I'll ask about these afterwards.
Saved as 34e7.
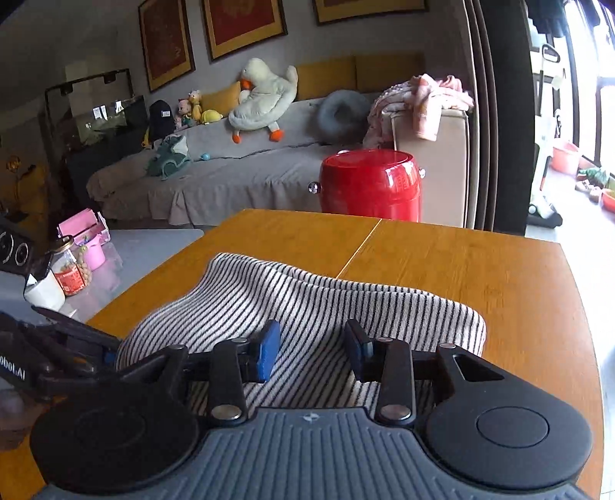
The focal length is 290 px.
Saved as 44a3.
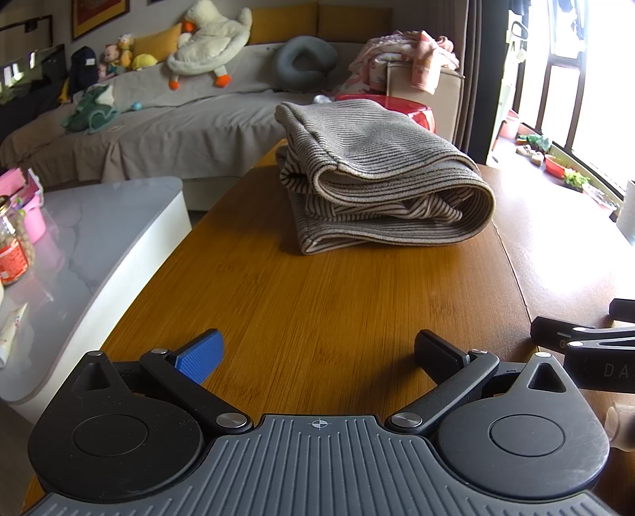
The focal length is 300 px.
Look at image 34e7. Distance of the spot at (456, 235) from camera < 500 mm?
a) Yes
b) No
a
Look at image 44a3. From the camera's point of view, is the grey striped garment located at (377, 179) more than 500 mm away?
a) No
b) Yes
a
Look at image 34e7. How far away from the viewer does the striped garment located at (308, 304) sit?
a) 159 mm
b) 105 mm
a
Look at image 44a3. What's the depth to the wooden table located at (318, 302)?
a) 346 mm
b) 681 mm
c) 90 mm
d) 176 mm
d
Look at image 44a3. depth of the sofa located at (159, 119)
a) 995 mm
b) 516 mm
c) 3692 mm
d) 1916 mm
a
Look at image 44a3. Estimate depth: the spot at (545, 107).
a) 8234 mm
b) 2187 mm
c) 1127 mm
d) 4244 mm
b
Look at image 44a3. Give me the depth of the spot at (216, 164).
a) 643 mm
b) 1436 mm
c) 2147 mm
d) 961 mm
d
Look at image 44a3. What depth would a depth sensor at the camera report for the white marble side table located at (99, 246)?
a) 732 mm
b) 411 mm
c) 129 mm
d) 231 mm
b
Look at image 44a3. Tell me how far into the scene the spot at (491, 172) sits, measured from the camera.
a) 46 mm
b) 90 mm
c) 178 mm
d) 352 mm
d
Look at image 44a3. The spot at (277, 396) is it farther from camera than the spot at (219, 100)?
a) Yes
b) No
b
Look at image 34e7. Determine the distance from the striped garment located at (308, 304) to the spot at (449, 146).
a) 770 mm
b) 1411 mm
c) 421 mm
a
